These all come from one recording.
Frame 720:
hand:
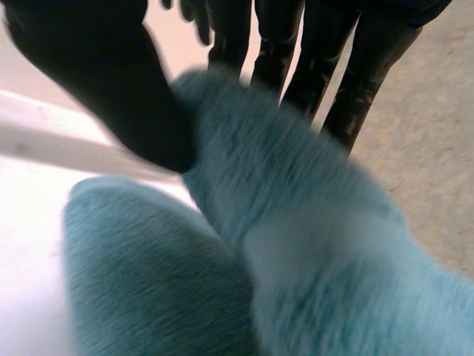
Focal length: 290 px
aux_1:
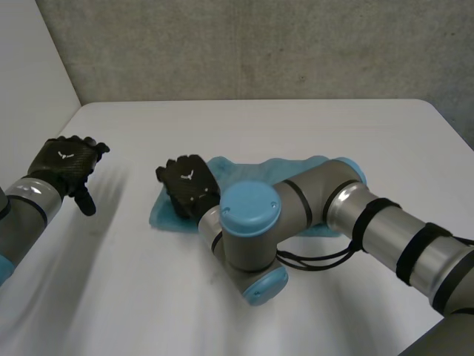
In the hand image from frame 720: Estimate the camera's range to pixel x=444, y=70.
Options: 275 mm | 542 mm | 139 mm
542 mm
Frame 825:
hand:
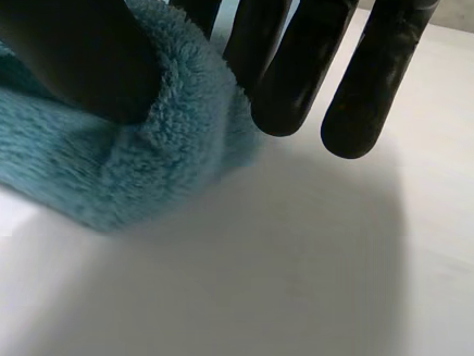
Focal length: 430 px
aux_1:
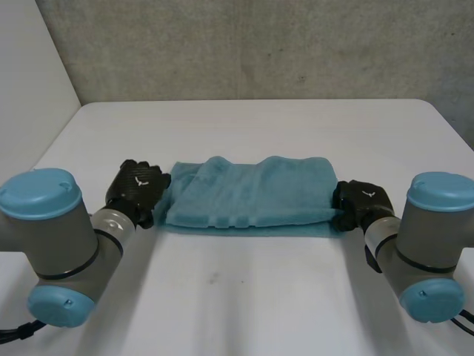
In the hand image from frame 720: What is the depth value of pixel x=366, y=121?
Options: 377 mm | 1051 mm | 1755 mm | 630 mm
630 mm
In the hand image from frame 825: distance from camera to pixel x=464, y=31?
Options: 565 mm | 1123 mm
565 mm
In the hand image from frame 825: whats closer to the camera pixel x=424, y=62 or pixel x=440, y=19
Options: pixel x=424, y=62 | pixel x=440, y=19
pixel x=424, y=62
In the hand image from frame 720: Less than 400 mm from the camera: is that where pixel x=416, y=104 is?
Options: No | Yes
No
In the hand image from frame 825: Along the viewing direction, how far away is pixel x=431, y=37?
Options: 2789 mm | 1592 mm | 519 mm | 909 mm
519 mm
